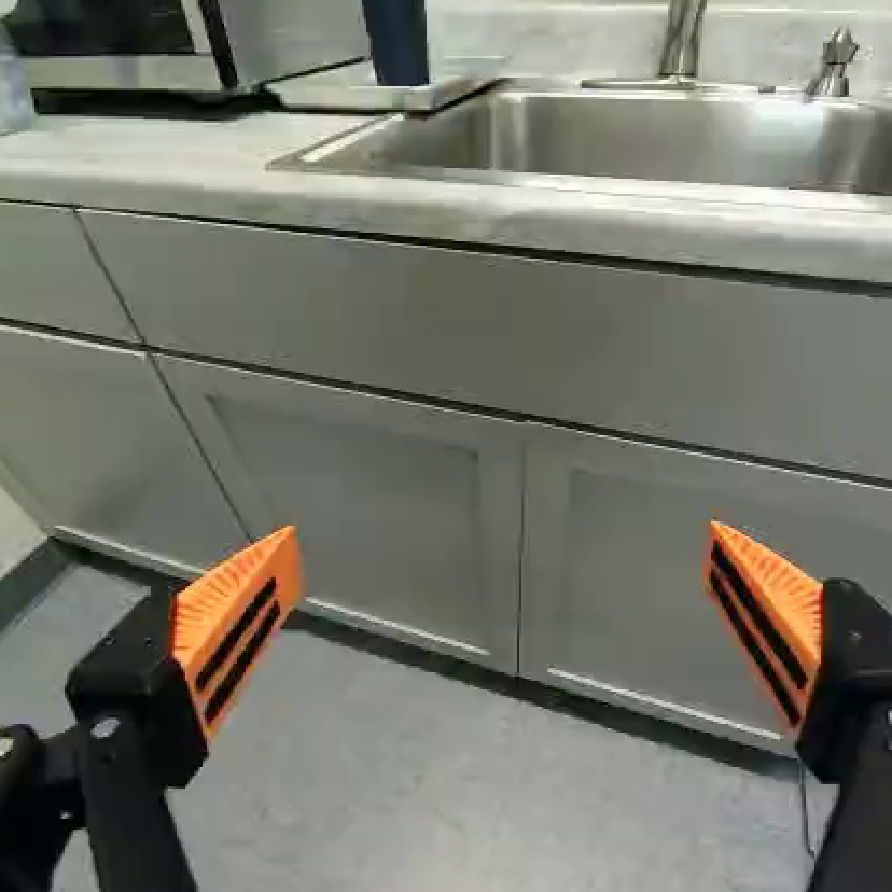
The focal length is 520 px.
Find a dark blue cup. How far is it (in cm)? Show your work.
Pixel: (395, 7)
Edge pixels: (362, 8), (422, 4)
Span in the image = sqrt((422 - 362)^2 + (8 - 4)^2) = 60 px
True span: about 7.4 cm
Depth = focal length * true span / span in the image = 520 * 7.4 / 60 = 64.1 cm
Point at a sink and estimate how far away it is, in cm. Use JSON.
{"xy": [630, 145], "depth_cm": 73.5}
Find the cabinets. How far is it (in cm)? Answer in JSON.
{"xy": [373, 503], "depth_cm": 67.0}
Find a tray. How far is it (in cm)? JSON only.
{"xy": [317, 93], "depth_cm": 61.8}
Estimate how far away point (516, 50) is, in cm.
81.5
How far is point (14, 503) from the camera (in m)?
1.061
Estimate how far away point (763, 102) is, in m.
0.663
